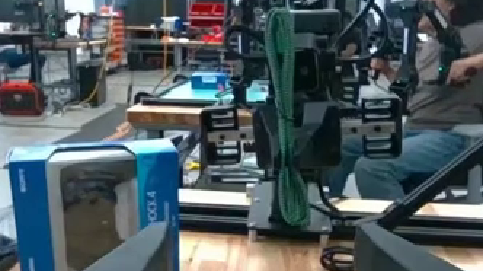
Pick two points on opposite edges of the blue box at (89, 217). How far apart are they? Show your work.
Physical span ≈ 17.4 cm
Edges: (16, 225), (178, 208)
Span in pixels = √((178 − 16)² + (225 − 208)²) = 163 px
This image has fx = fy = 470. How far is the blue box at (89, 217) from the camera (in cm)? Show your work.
Distance from the camera = focal length × physical span / span in pixels = 470 × 17.4 / 163 = 50.2 cm
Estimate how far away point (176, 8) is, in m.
4.801
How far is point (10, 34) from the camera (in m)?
4.625
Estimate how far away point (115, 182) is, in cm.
53.3
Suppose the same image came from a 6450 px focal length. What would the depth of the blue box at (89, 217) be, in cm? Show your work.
Distance from the camera = focal length × physical span / span in pixels = 6450 × 17.4 / 163 = 688.5 cm
